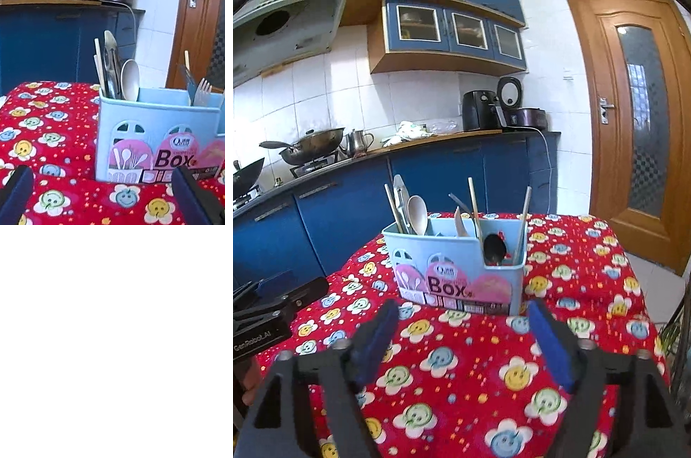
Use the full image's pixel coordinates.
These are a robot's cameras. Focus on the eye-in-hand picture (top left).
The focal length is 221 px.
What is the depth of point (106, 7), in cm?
109.8
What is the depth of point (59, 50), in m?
0.92
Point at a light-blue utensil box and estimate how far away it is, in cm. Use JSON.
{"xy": [163, 136], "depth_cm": 24.9}
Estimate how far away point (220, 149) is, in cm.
26.9
